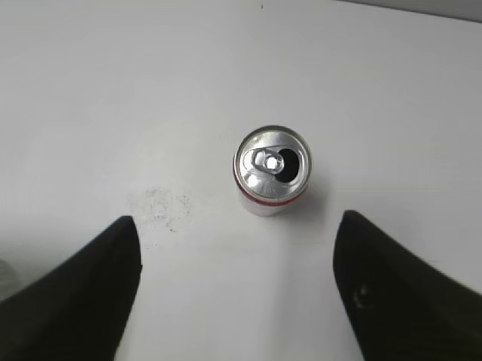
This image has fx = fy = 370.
Is the cola at (273,169) less than 29 cm away from the gripper tips or not?
yes
